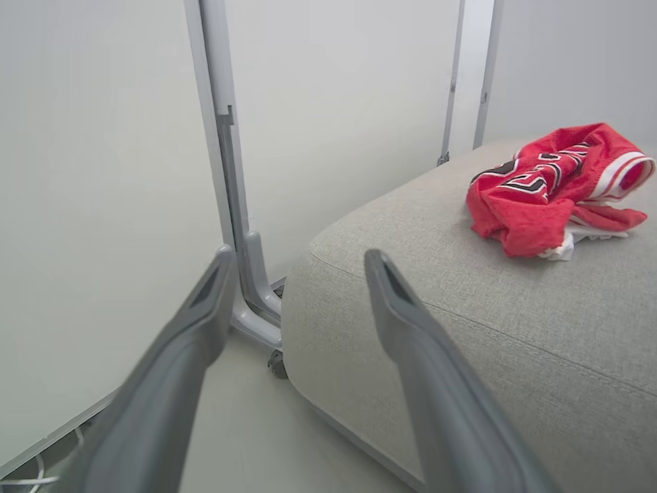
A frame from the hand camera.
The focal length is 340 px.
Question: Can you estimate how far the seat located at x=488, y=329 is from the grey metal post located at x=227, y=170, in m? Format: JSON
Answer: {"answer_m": 0.520}

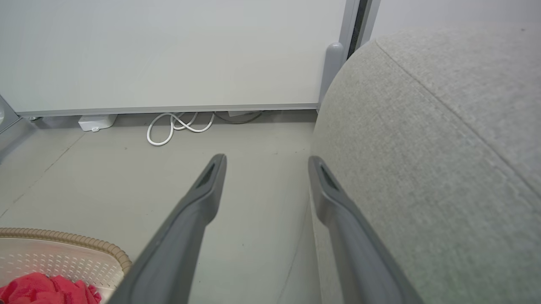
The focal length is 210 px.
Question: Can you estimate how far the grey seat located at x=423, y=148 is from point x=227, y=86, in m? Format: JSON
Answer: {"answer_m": 0.517}

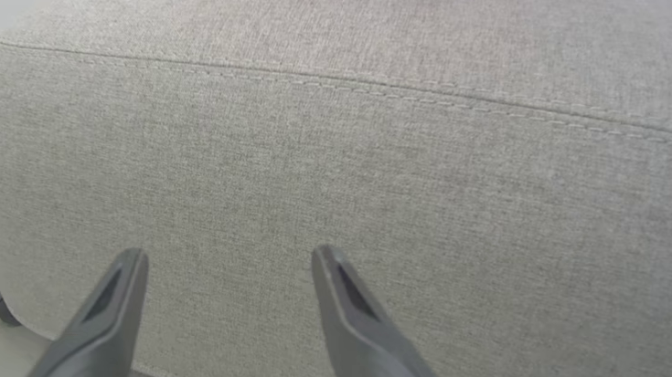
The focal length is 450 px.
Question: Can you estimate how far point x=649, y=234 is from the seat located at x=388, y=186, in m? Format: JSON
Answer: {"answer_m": 0.095}

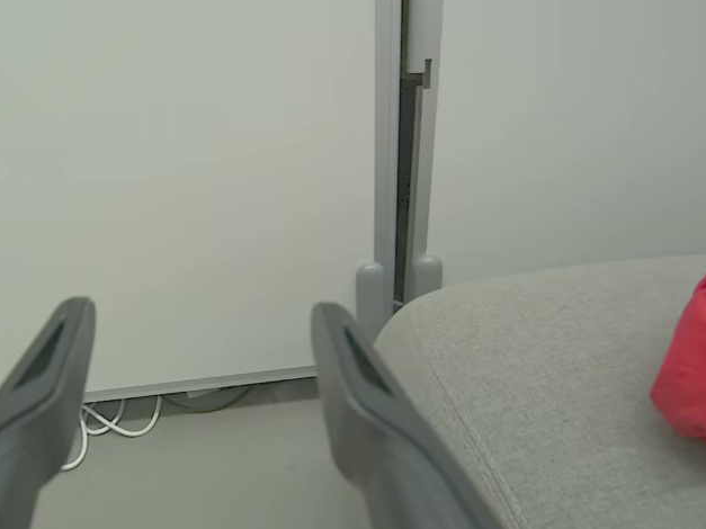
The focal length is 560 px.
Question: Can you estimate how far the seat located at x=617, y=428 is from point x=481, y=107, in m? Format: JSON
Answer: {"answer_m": 0.502}

